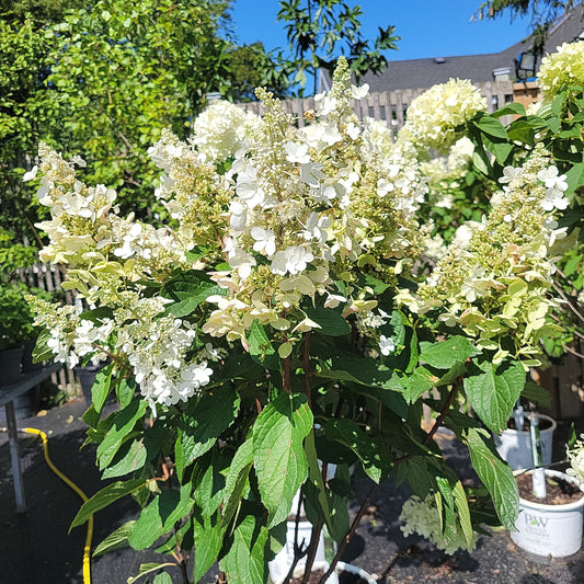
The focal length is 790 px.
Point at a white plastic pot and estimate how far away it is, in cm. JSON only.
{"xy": [334, 574], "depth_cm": 197.7}
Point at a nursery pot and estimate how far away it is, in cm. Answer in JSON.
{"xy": [523, 444], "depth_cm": 295.5}
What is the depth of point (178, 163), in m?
1.567
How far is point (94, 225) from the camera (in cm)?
156.9
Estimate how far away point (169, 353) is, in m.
1.508
